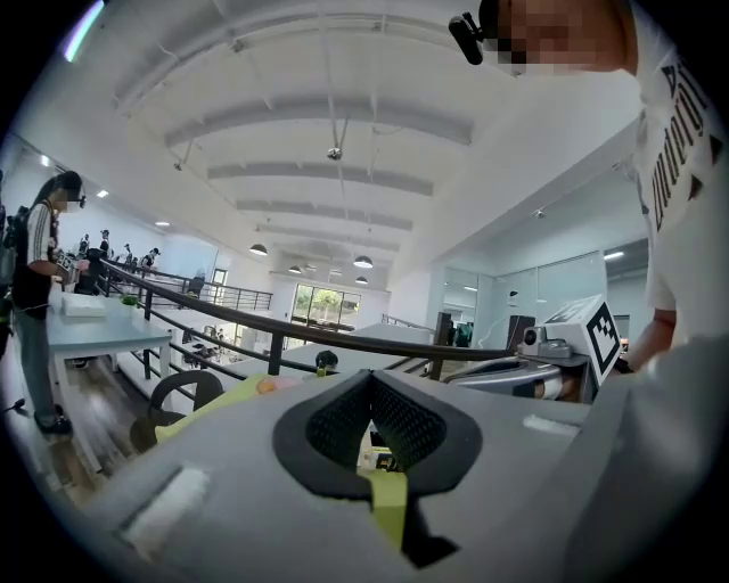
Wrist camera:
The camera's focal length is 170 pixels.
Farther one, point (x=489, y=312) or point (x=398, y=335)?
I'd go with point (x=489, y=312).
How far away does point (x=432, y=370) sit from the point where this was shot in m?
Maybe 2.33 m.
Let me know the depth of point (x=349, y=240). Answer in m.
Depth: 5.92 m.
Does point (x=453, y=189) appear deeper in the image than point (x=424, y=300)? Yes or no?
No
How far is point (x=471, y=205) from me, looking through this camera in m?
Point (x=471, y=205) sits about 1.88 m away.
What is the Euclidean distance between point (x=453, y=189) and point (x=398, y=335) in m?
Roughly 2.53 m in a straight line.
